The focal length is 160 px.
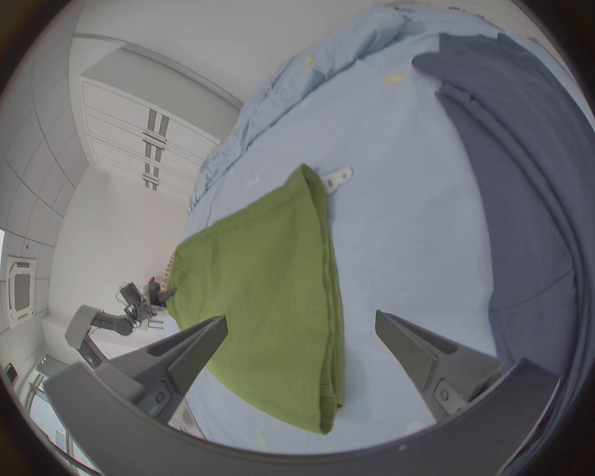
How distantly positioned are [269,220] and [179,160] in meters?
1.713

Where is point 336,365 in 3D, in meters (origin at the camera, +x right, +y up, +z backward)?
(0.032, -0.104, -0.108)

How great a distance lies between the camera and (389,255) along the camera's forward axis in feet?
0.375

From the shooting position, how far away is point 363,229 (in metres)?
0.137

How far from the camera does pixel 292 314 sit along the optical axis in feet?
0.512

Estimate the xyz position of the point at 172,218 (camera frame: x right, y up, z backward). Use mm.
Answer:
(-2469, 396, -2698)

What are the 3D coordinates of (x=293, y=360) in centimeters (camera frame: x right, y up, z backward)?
(-0.4, -11.2, -12.7)

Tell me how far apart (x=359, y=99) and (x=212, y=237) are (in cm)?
36.9

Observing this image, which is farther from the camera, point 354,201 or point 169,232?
point 169,232

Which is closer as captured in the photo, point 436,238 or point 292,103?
point 436,238

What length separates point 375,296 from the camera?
0.367 ft

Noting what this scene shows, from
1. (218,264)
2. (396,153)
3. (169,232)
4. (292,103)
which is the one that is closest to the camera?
(396,153)

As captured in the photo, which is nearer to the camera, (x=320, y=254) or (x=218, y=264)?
(x=320, y=254)

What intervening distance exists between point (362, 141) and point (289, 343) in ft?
0.770

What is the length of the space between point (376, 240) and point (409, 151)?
9.4 centimetres

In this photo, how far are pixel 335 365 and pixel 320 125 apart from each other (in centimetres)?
32.3

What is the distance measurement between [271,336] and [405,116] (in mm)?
284

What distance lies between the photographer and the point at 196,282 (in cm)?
33.4

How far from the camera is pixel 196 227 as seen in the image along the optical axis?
707 mm

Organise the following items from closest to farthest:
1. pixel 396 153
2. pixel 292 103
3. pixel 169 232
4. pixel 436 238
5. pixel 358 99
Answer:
pixel 436 238 < pixel 396 153 < pixel 358 99 < pixel 292 103 < pixel 169 232

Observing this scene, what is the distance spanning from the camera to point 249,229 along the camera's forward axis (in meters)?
0.256

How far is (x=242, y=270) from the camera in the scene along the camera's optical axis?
22.8 centimetres

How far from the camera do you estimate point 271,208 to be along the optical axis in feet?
0.766
